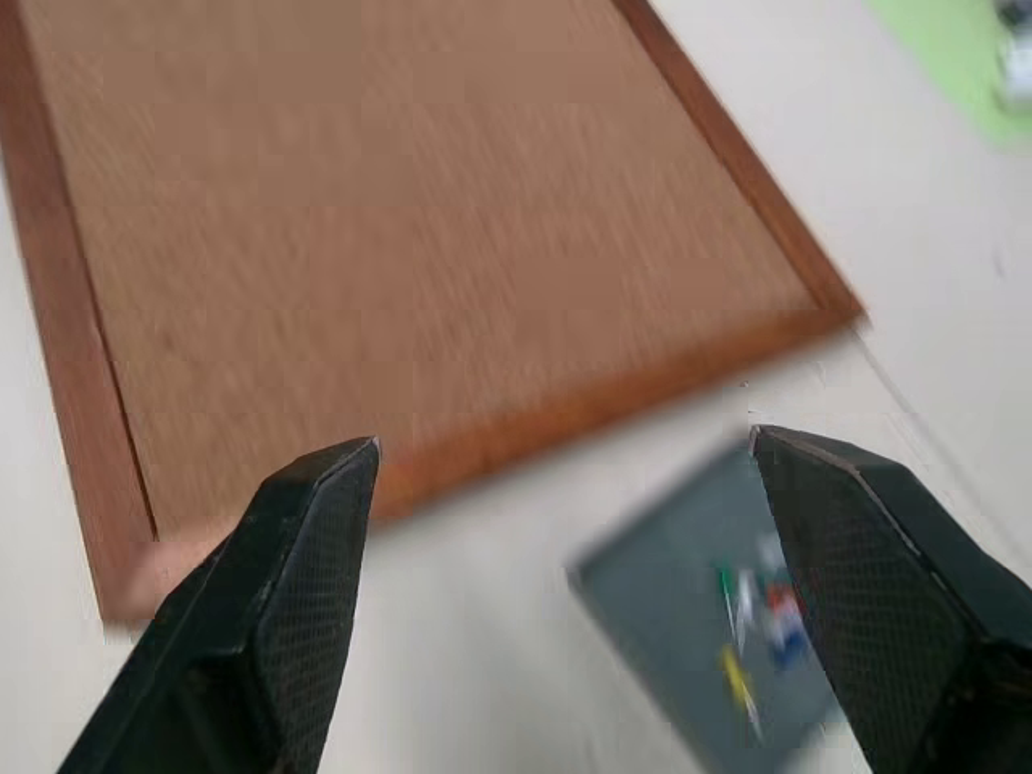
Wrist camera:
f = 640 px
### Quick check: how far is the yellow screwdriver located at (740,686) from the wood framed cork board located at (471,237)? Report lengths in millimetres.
A straight line from the yellow screwdriver located at (740,686) to the wood framed cork board located at (471,237) would be 185 mm long.

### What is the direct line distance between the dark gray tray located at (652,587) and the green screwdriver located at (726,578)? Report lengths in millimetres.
Measured point to point, the dark gray tray located at (652,587) and the green screwdriver located at (726,578) are 28 mm apart.

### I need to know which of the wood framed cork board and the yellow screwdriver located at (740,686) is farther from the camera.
Of the wood framed cork board and the yellow screwdriver located at (740,686), the one sitting further away is the wood framed cork board.

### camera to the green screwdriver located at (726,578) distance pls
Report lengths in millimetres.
The green screwdriver located at (726,578) sits 221 mm from the camera.

